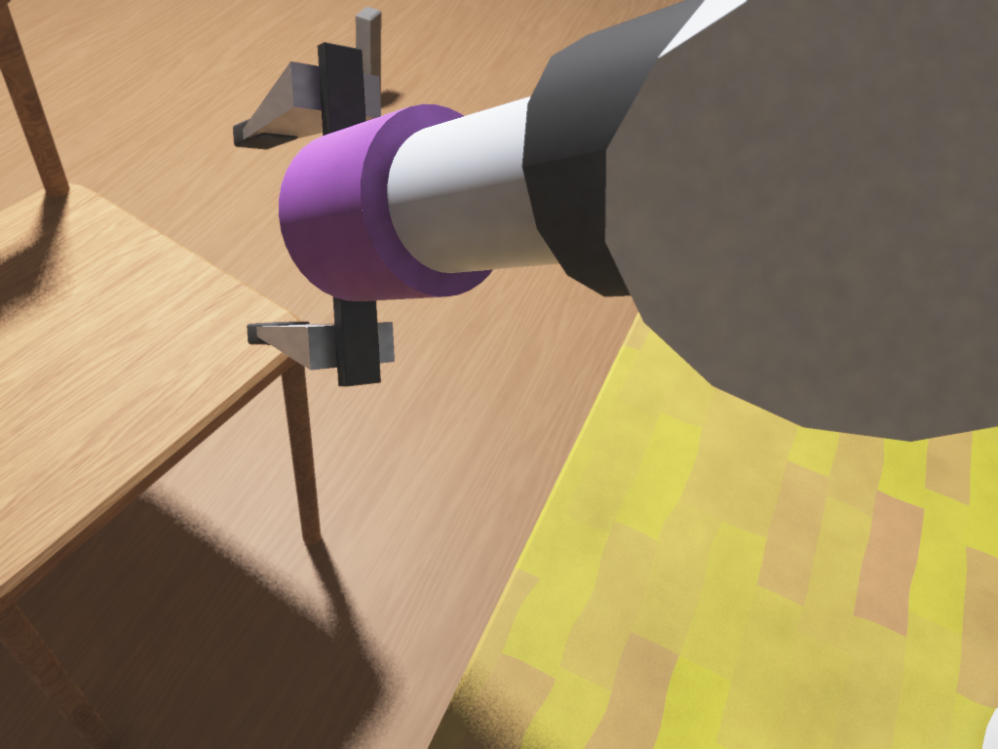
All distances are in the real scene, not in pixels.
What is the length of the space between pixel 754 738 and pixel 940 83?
1.020 ft

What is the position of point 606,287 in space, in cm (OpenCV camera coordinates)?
(2.6, -2.1, 20.3)

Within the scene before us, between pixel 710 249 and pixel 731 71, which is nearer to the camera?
pixel 731 71

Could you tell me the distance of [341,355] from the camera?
30.3 cm

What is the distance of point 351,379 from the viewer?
0.996ft

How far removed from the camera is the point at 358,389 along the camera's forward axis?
4.868ft

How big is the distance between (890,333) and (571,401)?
138.5 centimetres

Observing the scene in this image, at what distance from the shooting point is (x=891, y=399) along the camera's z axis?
0.486 feet

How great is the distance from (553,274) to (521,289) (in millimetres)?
83

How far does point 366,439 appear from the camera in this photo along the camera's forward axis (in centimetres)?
141.8

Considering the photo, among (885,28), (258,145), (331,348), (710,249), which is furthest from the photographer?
(258,145)

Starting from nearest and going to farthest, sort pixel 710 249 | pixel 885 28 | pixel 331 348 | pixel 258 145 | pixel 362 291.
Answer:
pixel 885 28, pixel 710 249, pixel 362 291, pixel 331 348, pixel 258 145

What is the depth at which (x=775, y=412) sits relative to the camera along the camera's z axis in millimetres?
163

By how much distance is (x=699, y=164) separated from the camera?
13.5 cm

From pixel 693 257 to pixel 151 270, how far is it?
37.20 inches

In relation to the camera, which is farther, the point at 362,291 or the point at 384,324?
the point at 384,324

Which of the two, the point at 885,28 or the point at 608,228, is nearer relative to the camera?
the point at 885,28

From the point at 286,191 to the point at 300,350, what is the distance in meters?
0.059

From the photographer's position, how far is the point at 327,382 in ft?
4.875

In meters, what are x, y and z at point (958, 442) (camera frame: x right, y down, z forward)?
(0.257, 0.038, 0.471)

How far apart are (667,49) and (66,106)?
2.118 metres

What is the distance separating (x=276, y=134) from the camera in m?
0.335

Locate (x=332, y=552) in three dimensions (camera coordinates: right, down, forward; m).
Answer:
(-0.252, 0.270, 1.278)
